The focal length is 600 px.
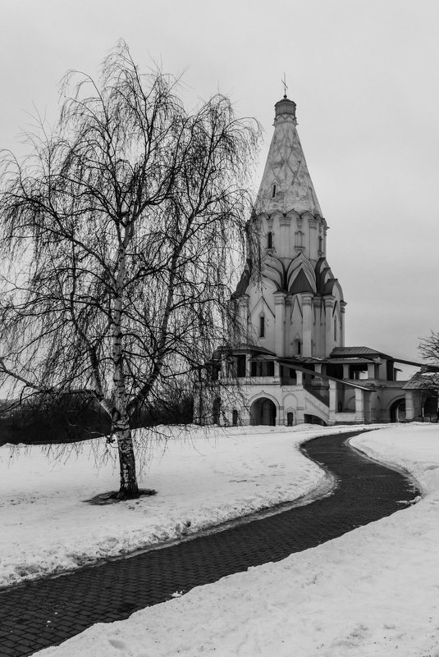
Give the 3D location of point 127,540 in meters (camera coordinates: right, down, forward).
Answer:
(-1.41, 3.25, 9.25)

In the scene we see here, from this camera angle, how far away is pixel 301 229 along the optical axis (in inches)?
2618

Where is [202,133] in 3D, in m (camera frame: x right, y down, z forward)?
(-0.39, -4.41, 13.66)

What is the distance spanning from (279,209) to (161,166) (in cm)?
5422

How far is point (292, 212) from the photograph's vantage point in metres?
65.7

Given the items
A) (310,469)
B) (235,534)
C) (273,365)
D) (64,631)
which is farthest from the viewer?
(273,365)

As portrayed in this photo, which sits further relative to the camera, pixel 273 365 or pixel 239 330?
pixel 273 365

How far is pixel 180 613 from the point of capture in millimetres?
5617

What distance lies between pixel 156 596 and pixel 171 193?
8633mm

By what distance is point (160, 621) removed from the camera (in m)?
5.43

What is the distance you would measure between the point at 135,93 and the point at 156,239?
3.44m

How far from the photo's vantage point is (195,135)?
13.6 metres

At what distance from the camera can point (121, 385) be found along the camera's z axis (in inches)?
501

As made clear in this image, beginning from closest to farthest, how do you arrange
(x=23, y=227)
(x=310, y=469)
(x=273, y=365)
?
1. (x=23, y=227)
2. (x=310, y=469)
3. (x=273, y=365)

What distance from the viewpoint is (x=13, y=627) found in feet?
18.6

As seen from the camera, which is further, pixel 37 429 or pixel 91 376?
pixel 37 429

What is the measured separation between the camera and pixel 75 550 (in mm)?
8547

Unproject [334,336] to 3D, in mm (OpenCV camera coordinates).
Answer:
(12597, 900, 66312)

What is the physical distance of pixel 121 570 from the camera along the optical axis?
25.7 ft

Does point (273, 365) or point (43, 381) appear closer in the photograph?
point (43, 381)

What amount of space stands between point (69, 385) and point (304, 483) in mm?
6578

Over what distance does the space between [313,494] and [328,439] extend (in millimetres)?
19555

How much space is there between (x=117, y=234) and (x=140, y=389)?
333cm
